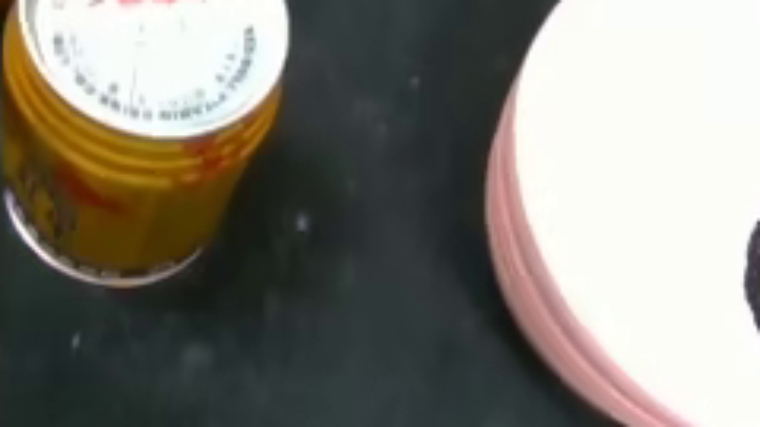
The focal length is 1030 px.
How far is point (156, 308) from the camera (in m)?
0.294
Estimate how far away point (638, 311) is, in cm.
25.9
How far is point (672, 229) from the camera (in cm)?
27.3
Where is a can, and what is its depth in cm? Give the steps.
Location: (150, 14)
Edge pixels: (5, 77), (275, 111)
Apparent size = sqrt((275 - 5)^2 + (111 - 77)^2) = 272 px
Physical size: about 6.0 cm
Distance from the camera = focal length * physical size / apparent size = 1030 * 6.0 / 272 = 22.7 cm
